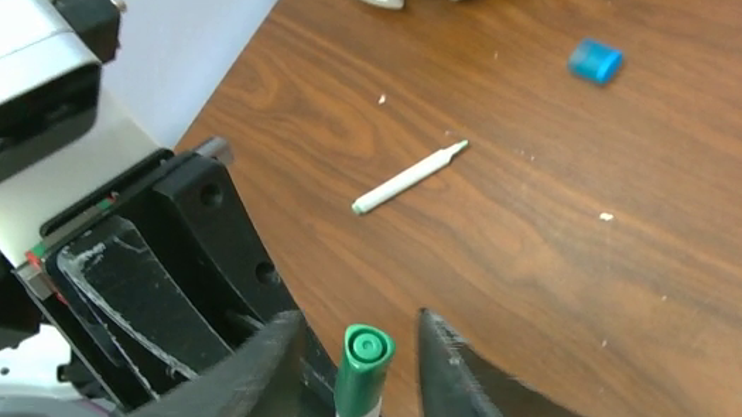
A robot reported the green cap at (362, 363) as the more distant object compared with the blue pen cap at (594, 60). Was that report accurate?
no
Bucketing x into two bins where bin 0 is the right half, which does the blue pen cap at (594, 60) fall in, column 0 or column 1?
column 0
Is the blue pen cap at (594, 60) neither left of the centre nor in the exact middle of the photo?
yes
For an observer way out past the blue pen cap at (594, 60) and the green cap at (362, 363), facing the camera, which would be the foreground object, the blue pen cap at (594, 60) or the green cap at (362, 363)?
the blue pen cap
